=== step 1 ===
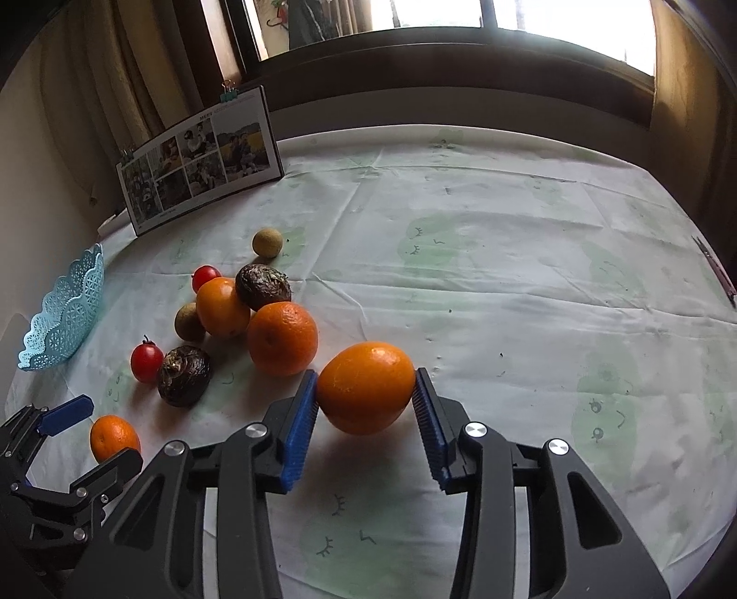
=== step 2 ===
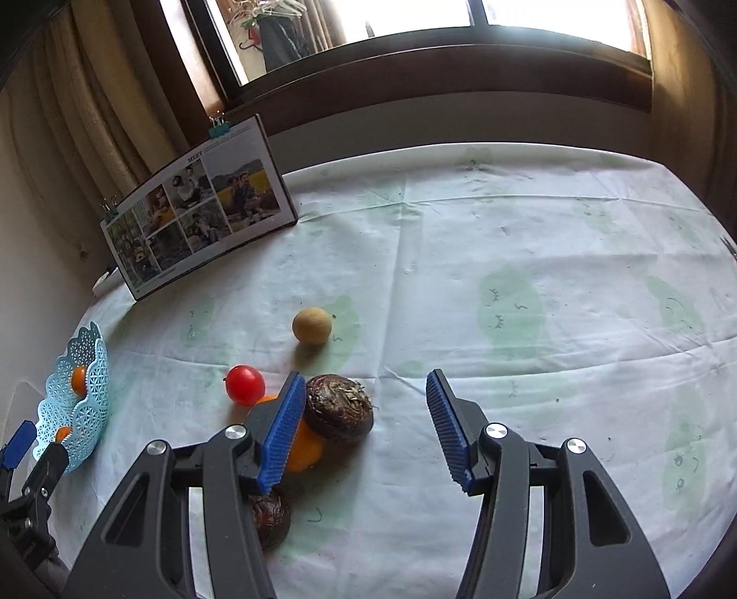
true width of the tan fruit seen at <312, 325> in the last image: 2.7 cm.
